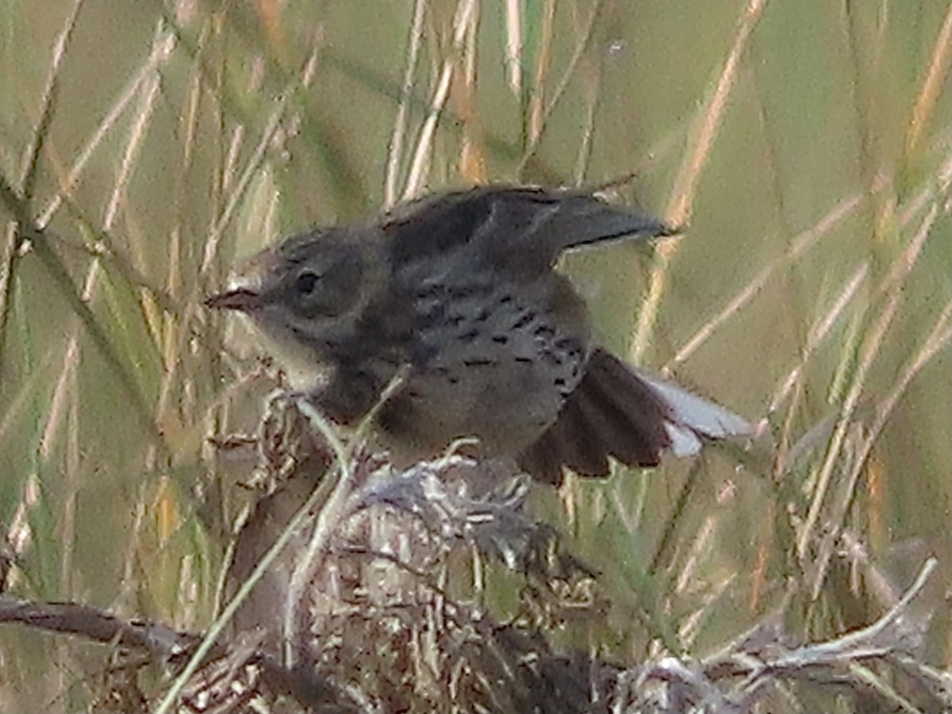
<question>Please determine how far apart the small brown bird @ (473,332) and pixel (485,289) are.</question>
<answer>About 0.019 meters.</answer>
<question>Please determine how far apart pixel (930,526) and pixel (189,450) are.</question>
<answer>About 0.219 meters.</answer>
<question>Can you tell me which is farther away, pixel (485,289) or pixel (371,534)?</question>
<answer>Pixel (485,289).</answer>
